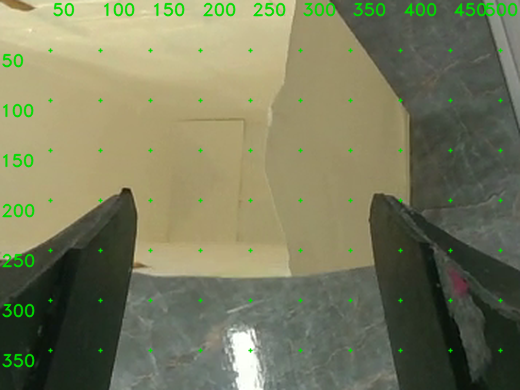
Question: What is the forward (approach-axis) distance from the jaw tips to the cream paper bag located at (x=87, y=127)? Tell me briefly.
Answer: Close to 17.2 cm.

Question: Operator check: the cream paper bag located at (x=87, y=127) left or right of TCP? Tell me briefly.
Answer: I'm going with left.

